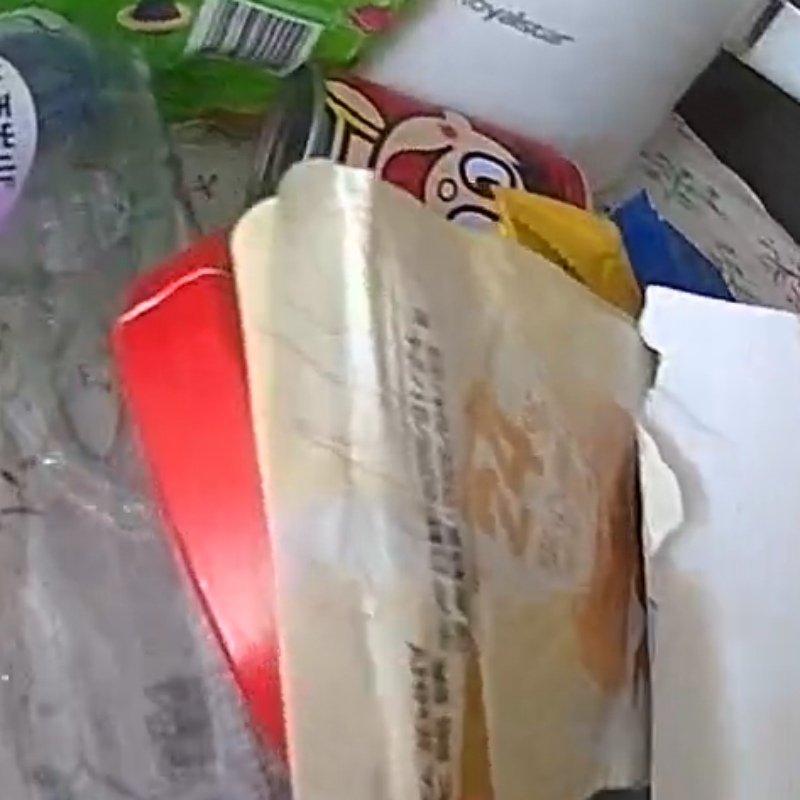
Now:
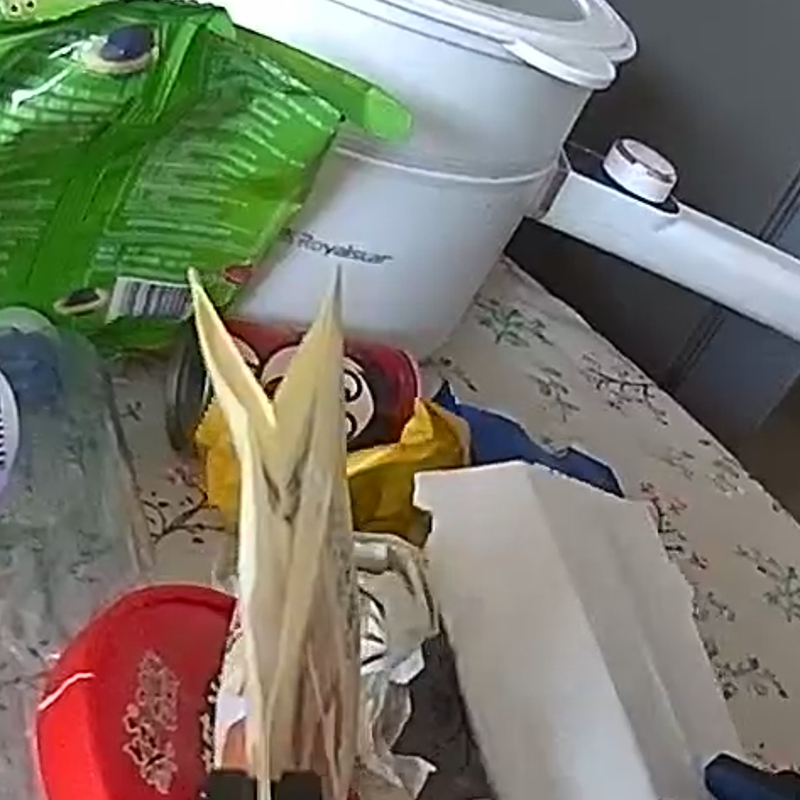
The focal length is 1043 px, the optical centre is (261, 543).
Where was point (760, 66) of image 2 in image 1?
out of view
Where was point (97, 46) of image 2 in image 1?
out of view
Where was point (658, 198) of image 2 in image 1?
out of view
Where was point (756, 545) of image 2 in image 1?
out of view
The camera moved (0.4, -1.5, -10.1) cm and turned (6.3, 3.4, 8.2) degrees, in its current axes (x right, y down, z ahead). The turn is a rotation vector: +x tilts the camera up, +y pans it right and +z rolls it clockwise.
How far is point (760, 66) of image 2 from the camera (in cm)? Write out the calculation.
Match in image 1: out of view, so can't triangulate
Depth by eye ≈ 54.0 cm
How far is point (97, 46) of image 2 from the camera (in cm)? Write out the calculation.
Match in image 1: out of view, so can't triangulate
Depth by eye ≈ 24.6 cm
